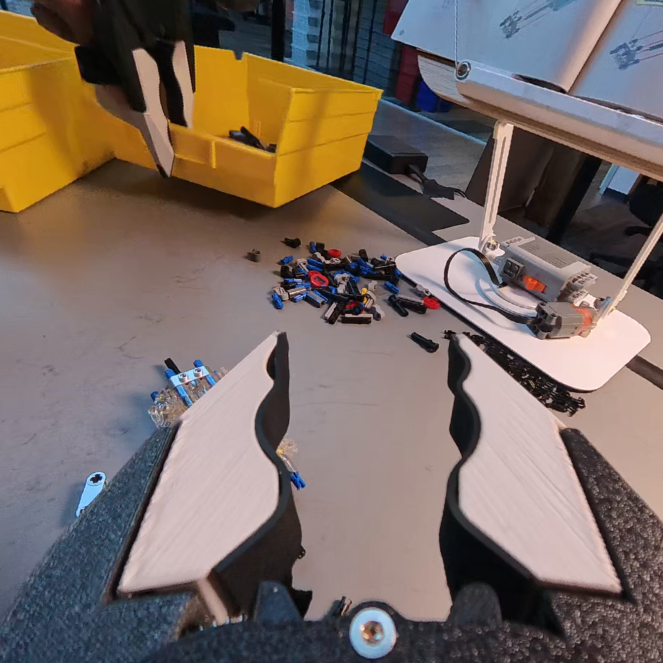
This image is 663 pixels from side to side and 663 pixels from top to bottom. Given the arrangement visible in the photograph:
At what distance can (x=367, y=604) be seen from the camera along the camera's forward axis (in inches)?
5.88

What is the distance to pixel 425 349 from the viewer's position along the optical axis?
30.7 cm

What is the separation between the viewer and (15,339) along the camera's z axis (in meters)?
0.27

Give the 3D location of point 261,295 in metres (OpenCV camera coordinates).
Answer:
(-0.053, -0.024, 0.341)

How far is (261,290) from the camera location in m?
0.35

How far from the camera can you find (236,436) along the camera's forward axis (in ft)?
0.29

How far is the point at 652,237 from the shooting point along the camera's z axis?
0.908 ft

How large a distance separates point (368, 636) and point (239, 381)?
0.07 metres

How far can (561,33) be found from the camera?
264mm

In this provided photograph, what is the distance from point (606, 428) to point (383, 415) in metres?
0.16

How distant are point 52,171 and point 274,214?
0.670ft

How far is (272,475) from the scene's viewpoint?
0.08 m

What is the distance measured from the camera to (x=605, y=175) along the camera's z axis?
11.068 feet

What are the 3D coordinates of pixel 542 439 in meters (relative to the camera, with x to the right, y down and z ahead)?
(0.048, 0.025, 0.082)

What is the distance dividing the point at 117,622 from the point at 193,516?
0.02m

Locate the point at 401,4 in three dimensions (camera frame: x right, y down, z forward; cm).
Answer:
(78.5, -332.1, 455.1)
